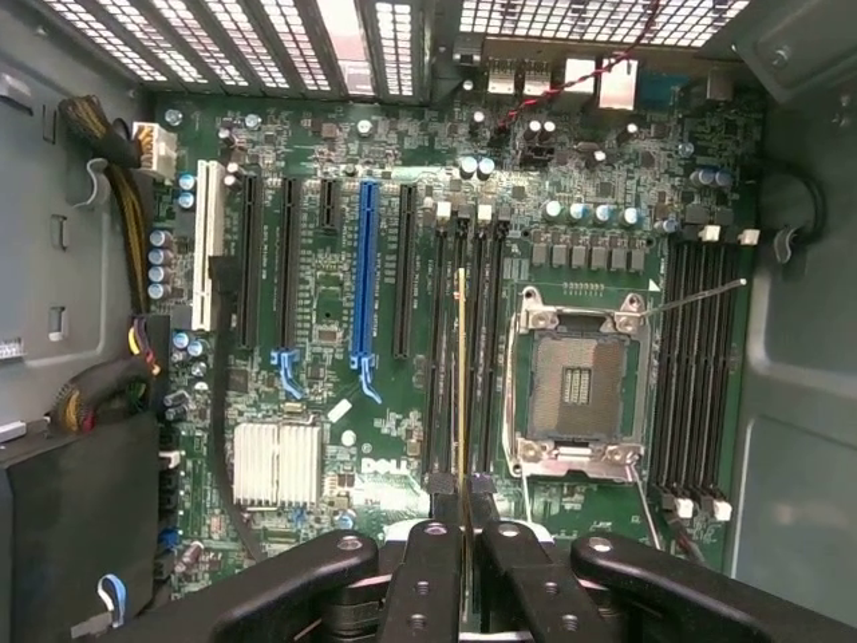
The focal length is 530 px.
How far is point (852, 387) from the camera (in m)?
0.22
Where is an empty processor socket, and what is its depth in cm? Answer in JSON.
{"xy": [575, 389], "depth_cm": 28.5}
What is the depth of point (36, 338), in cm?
21.0
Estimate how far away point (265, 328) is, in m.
0.28
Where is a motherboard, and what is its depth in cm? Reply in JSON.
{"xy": [334, 295], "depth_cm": 28.2}
